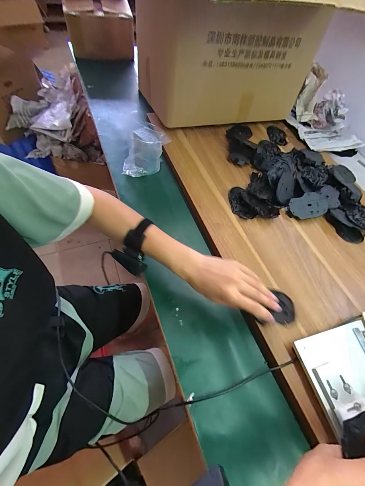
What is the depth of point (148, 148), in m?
0.593
